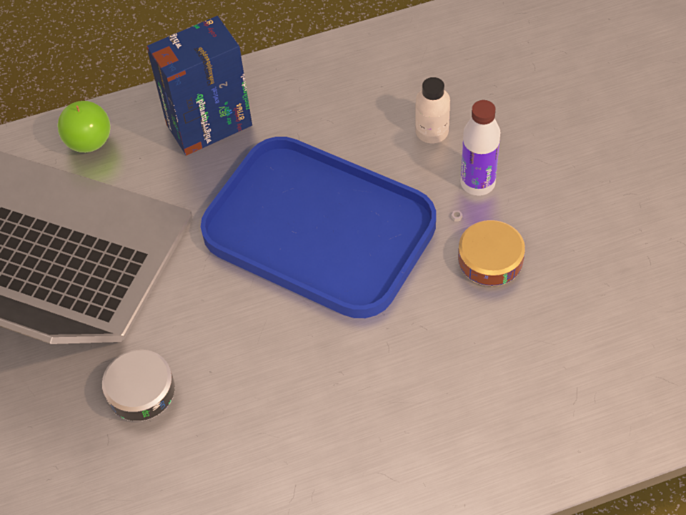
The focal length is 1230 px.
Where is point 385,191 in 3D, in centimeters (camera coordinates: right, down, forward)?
(5.8, -9.0, 167.1)

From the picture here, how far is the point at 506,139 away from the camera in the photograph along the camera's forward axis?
1.716 m

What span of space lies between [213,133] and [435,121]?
0.311 m

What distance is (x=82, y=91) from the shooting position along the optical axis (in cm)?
297.7

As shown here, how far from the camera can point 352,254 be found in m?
1.617

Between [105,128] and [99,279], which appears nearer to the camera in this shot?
[99,279]

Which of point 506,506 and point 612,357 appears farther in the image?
point 612,357

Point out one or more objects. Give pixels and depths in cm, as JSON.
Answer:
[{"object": "can", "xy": [138, 385], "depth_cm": 148.7}]

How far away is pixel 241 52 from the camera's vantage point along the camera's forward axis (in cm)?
302.6

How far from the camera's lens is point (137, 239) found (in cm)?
163.4

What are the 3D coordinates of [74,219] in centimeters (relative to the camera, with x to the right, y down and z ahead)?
(-36.2, -5.1, 165.6)

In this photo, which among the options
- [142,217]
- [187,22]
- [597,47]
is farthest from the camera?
[187,22]

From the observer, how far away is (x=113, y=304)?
1.578 m

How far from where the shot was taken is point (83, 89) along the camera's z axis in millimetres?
2981

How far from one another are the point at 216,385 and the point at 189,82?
1.322 ft

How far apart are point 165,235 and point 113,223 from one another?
0.075 meters

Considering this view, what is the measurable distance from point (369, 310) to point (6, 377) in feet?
1.520

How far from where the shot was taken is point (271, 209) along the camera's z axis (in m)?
1.663
